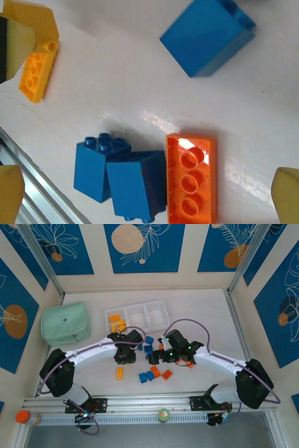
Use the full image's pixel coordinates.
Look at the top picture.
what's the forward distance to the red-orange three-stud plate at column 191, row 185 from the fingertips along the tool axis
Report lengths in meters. The gripper's remaining advance to be level with the red-orange three-stud plate at column 191, row 185 is 0.053m.
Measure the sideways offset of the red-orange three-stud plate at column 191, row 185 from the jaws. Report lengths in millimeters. The sideways correction needed to align the end effector with the red-orange three-stud plate at column 191, row 185 is 30mm to the right.
